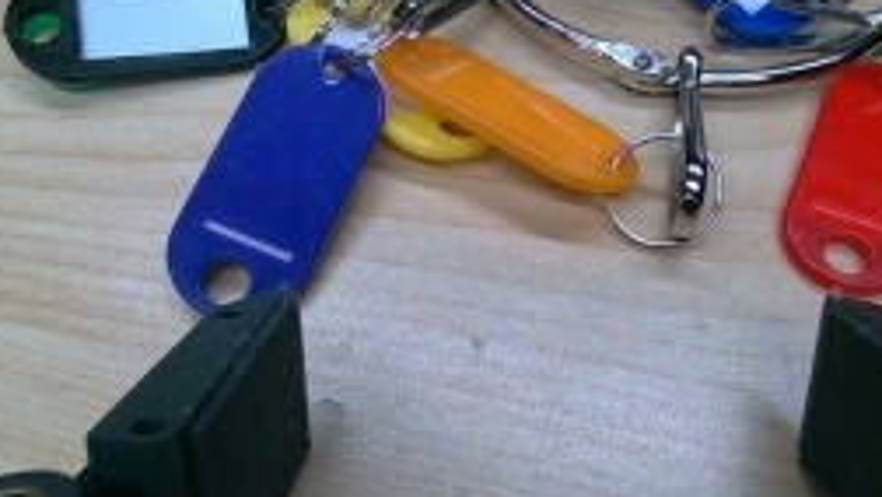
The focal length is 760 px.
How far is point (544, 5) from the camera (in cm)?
14.8
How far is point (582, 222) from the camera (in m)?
0.122
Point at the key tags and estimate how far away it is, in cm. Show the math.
Location: (488, 71)
Opposite edges: (391, 48), (632, 183)
Span in pixels = √((632 − 391)² + (183 − 48)²) = 276 px
Real span ≈ 4.5 cm
Distance = focal length × real span ÷ span in pixels = 760 × 4.5 ÷ 276 = 12.4 cm
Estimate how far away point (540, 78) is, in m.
0.138
